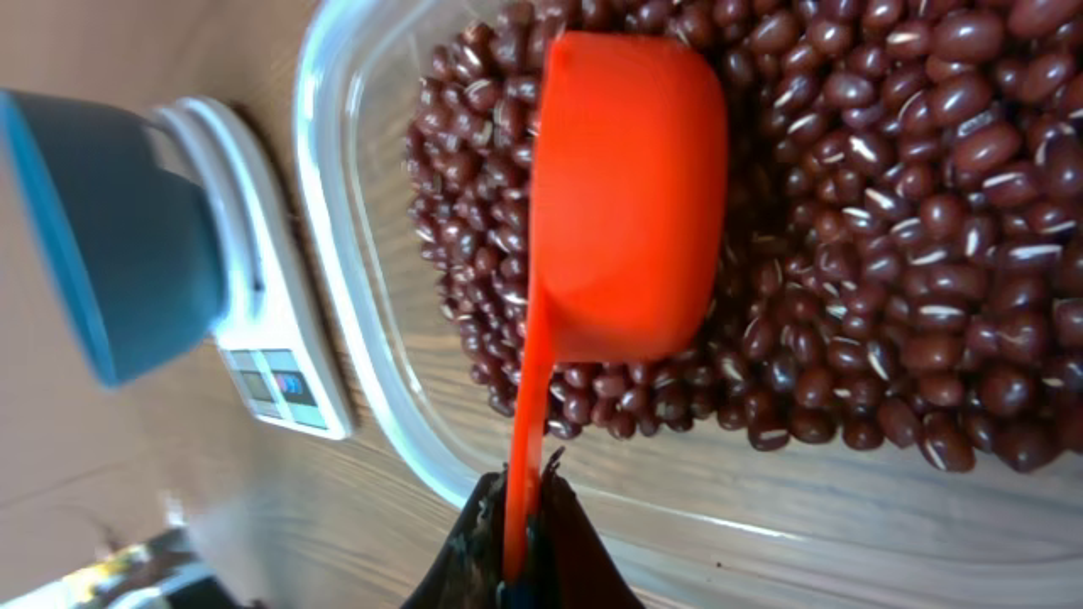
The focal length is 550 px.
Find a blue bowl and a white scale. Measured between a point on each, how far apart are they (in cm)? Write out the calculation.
Blue bowl: at (122, 222), depth ≈ 25.5 cm
White scale: at (268, 330), depth ≈ 33.4 cm
Difference in the image plane ≈ 6.3 cm
Depth difference = 33.4 - 25.5 = 7.9 cm
Distance = √(difference in the image plane² + depth difference²) = √(6.3² + 7.9²) = 10.1 cm
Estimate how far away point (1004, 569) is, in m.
0.118
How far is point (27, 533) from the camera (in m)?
0.873
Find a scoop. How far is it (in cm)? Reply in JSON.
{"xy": [630, 144], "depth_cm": 8.8}
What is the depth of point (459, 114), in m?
0.128
